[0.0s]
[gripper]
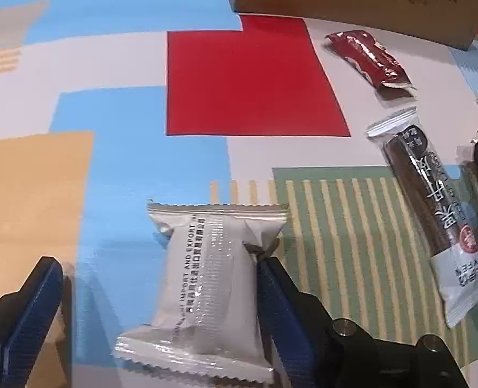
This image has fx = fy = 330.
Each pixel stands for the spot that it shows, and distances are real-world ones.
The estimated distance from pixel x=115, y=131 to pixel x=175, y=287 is 9 cm.
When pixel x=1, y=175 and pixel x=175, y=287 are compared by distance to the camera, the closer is pixel x=175, y=287.
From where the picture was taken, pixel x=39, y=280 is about 9 cm away.
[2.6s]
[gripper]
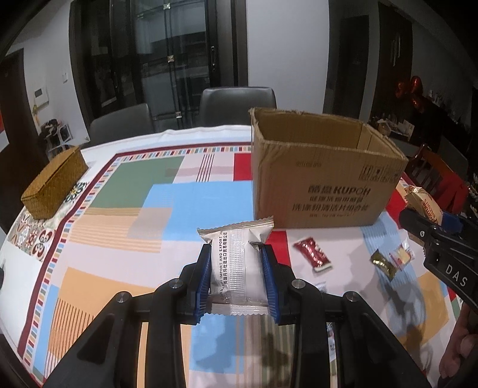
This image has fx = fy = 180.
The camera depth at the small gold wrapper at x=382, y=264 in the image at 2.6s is 21 cm.
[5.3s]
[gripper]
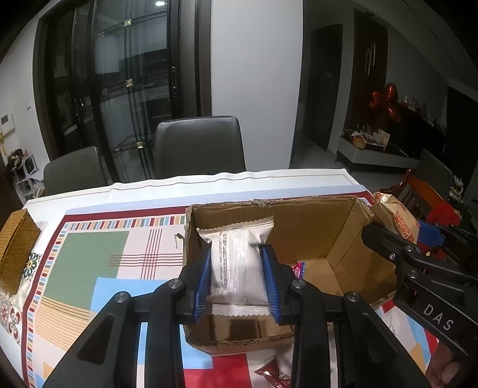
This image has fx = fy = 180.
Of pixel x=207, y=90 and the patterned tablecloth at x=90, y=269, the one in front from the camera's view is the patterned tablecloth at x=90, y=269.
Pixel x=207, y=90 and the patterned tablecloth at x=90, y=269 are 111 cm apart.
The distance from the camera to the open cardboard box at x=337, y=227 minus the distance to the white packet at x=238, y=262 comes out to 16 cm.
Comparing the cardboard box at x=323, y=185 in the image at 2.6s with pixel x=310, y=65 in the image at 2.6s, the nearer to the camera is the cardboard box at x=323, y=185 in the image at 2.6s.
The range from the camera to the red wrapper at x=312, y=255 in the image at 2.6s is 23 cm.
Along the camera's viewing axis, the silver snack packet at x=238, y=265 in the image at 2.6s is 9 cm out.
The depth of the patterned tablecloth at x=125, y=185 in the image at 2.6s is 39 cm.
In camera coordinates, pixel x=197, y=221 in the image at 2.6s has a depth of 31 cm.
